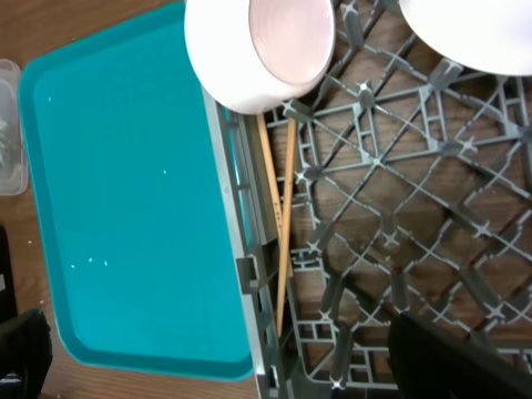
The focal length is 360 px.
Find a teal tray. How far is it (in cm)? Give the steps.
Location: (137, 249)
Edge pixels: (99, 33), (159, 373)
Size in the image = √((159 - 99)² + (373 - 33)²) = 345 px
Real size ≈ 41.5 cm
Depth = focal length × real size / size in the image = 360 × 41.5 / 345 = 43.3 cm
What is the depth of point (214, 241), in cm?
39.5
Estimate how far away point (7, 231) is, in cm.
54.5
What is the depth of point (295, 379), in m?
0.318
